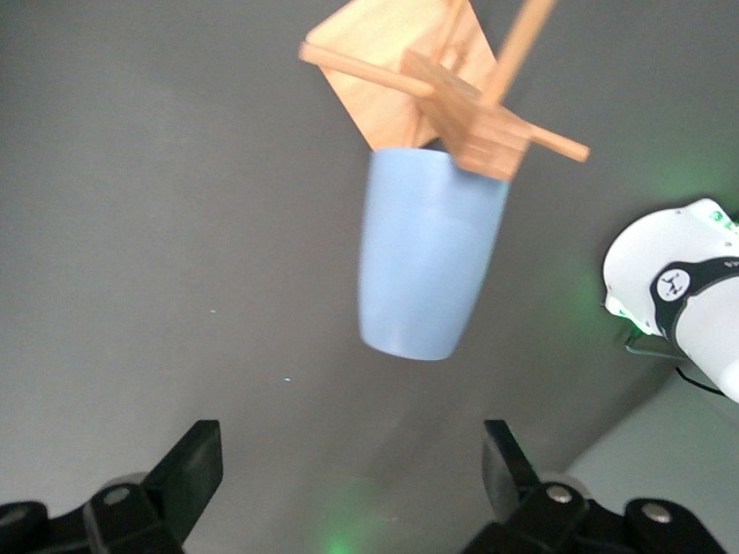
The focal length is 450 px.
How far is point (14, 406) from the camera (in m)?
0.71
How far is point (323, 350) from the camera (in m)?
0.68
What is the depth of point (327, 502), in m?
0.87
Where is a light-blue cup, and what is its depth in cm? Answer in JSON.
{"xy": [432, 212], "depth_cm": 22.0}
